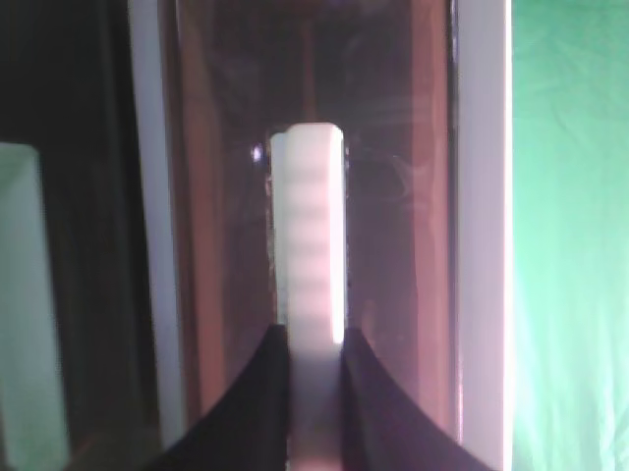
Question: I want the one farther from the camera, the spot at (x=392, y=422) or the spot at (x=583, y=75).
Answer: The more distant is the spot at (x=583, y=75).

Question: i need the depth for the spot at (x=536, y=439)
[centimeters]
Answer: Approximately 35.0 centimeters.

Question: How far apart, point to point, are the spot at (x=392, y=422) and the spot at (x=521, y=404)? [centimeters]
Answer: Looks like 32.2 centimeters.

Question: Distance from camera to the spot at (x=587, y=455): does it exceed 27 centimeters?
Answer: Yes.

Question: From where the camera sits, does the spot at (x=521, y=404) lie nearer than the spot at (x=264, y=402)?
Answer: No.

